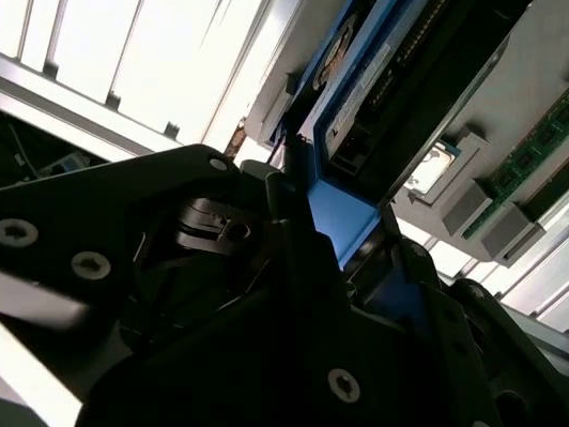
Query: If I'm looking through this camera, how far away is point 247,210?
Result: 11 centimeters
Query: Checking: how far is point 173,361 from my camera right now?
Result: 6 centimeters
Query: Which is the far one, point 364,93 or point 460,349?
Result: point 364,93
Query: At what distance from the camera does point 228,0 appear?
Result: 23 centimeters
